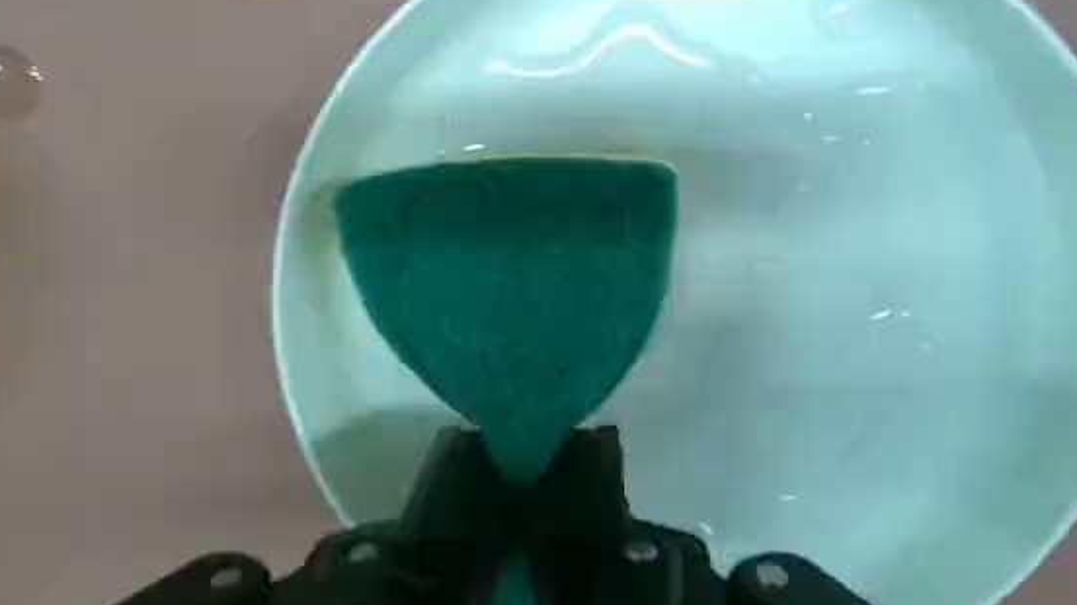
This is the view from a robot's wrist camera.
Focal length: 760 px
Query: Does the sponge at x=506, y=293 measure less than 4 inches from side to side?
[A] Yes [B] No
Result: A
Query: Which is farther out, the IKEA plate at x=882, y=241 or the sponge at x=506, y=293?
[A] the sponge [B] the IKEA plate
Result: B
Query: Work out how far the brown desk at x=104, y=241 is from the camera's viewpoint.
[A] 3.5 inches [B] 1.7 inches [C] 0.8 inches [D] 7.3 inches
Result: D
